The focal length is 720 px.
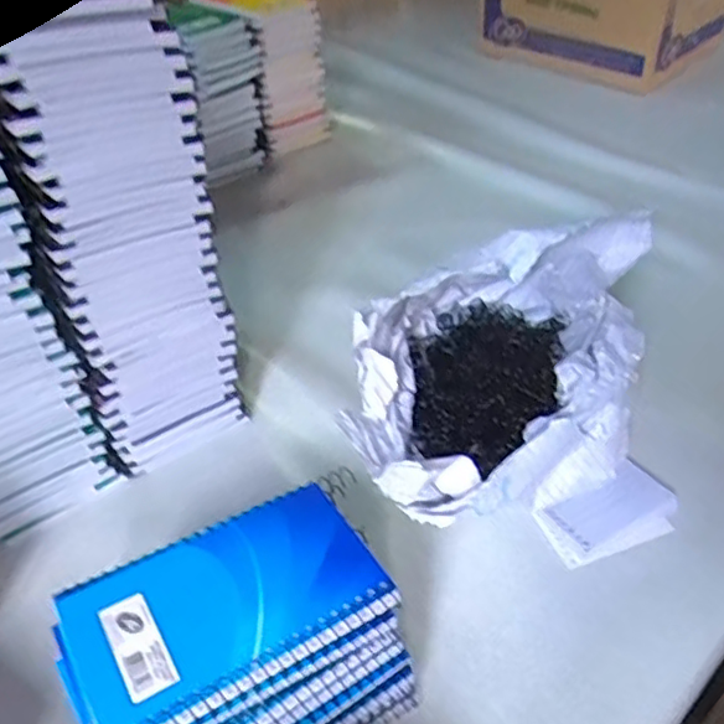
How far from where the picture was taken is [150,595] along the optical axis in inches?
13.04

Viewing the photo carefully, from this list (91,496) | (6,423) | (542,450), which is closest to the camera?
(542,450)

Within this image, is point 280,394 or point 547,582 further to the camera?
point 280,394

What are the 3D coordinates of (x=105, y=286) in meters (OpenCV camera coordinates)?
(-0.145, -0.042, 0.439)

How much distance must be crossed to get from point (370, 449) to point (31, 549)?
22.5cm

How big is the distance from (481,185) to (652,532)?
0.514 metres

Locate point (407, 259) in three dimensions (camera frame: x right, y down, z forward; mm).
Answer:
(46, -99, 713)

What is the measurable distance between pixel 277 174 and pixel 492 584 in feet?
2.095

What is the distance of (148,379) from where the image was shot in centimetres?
48.2

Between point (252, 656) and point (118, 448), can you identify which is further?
point (118, 448)

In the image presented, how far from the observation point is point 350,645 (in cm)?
31.8

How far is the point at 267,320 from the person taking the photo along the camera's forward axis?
65.4 cm

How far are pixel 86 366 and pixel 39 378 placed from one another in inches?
1.02

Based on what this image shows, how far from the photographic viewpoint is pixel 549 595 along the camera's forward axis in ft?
1.347

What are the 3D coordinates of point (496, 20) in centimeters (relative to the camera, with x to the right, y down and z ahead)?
(21.4, -53.1, 114.7)

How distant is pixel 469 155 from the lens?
893mm

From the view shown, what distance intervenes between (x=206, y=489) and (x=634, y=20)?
0.895 metres

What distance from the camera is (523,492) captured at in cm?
41.5

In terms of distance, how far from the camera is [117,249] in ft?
1.421

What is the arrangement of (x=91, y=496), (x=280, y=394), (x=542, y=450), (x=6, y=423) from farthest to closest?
(x=280, y=394) → (x=91, y=496) → (x=6, y=423) → (x=542, y=450)

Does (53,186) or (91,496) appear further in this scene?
(91,496)

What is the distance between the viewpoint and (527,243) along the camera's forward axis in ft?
1.527
